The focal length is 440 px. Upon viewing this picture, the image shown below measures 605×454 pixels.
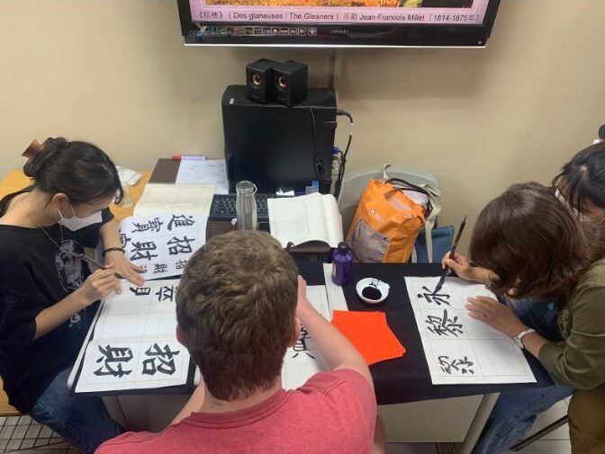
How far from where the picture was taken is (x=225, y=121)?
1588mm

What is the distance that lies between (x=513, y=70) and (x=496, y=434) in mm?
1397

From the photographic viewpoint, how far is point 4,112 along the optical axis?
1835 mm

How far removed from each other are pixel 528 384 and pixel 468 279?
0.34m

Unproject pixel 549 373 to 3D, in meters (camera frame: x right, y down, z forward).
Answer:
(0.61, 0.36, 1.10)

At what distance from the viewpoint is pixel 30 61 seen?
1.71 meters

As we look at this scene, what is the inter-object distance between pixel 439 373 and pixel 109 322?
84 cm

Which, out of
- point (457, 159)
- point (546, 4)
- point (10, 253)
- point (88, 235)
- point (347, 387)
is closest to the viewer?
point (347, 387)

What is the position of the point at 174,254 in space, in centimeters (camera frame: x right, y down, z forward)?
(-40, 9, 138)

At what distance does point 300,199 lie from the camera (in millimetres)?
1608

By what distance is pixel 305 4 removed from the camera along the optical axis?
152cm

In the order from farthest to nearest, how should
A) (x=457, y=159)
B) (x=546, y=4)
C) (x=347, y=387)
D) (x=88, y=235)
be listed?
(x=457, y=159) → (x=546, y=4) → (x=88, y=235) → (x=347, y=387)

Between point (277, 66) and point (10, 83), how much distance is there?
43.1 inches

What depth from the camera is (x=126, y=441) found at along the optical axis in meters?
0.73

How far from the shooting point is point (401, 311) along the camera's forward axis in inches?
48.4

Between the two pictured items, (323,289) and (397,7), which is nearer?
(323,289)

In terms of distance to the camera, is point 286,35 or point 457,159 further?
point 457,159

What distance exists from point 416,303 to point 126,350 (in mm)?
774

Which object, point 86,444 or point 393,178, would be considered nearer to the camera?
point 86,444

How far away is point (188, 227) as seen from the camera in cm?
149

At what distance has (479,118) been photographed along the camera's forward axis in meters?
1.96

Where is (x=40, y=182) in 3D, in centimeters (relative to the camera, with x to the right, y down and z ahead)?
(-68, -11, 116)

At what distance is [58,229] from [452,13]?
145 cm
